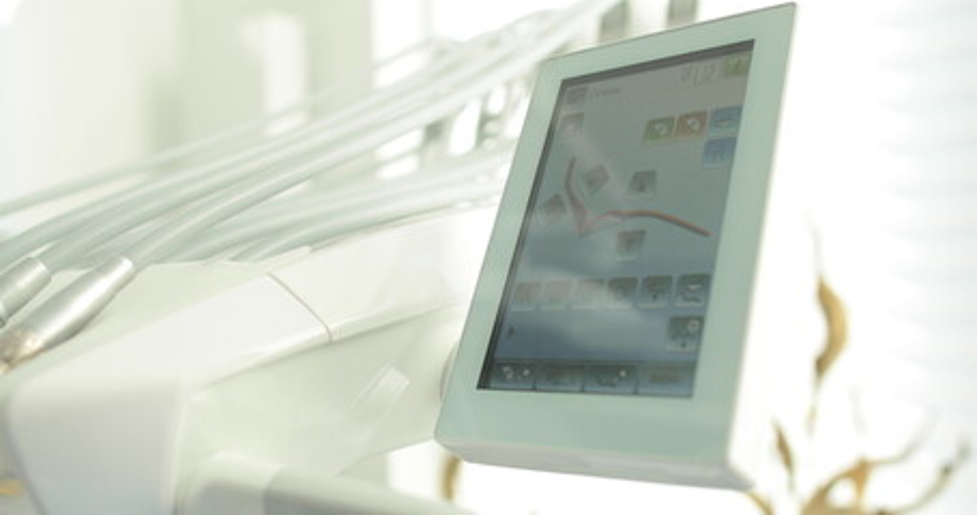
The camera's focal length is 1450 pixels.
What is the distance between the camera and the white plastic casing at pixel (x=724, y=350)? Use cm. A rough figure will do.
about 52 centimetres
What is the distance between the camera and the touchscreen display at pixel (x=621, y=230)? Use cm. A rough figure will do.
about 57 centimetres
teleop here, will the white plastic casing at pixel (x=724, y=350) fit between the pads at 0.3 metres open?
yes
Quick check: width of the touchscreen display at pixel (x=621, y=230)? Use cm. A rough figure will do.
about 8 centimetres
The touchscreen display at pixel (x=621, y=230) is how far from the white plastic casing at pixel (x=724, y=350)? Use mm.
about 77 millimetres
